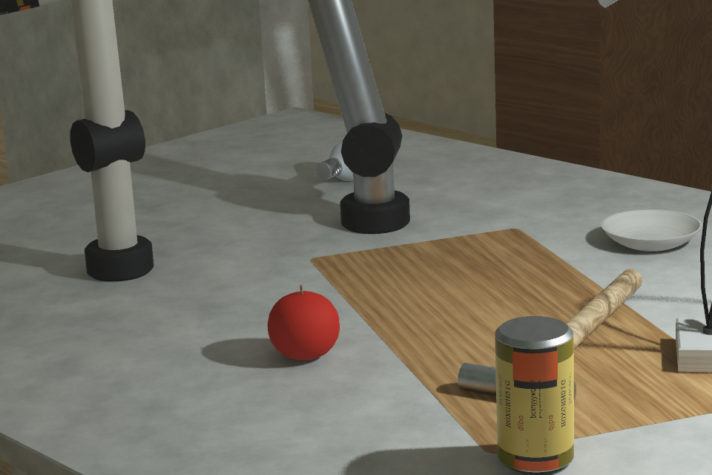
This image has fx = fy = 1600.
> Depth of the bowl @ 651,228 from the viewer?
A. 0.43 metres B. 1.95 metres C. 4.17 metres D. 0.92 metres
B
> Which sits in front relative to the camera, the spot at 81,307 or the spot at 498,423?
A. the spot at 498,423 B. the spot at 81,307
A
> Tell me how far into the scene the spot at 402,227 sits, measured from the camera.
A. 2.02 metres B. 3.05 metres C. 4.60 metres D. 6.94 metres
A
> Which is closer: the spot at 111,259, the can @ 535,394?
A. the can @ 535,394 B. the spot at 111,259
A
